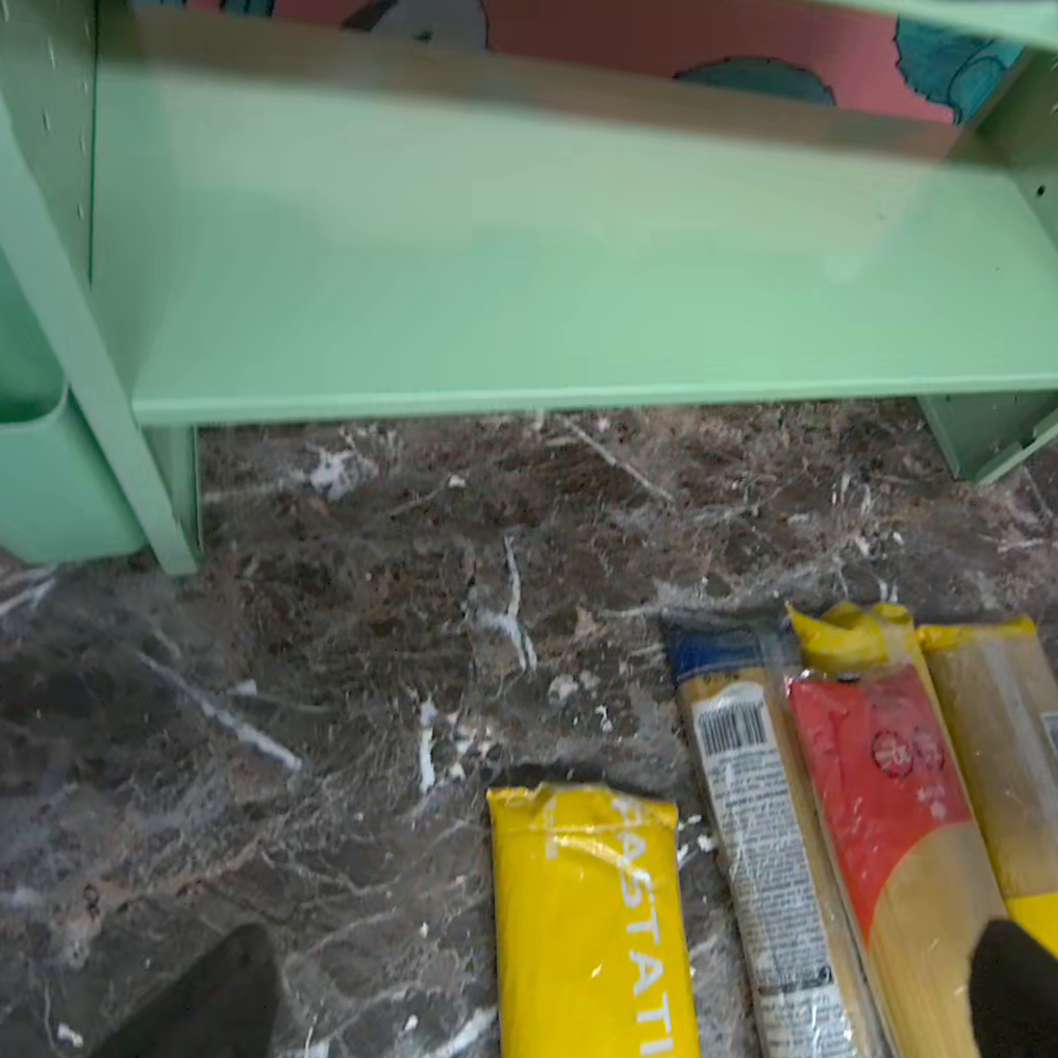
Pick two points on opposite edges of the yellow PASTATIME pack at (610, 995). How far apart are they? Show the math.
Actual span ≈ 7.8 cm
Endpoints: (500, 1000), (691, 992)
Apparent span = √((691 − 500)² + (1000 − 992)²) = 191 px
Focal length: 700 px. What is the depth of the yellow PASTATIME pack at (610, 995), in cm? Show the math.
Depth = focal length × actual span / apparent span = 700 × 7.8 / 191 = 28.6 cm
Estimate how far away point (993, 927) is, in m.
0.09
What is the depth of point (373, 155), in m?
0.30
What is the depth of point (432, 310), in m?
0.27
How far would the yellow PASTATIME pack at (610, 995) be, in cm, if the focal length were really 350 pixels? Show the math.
Depth = focal length × actual span / apparent span = 350 × 7.8 / 191 = 14.3 cm
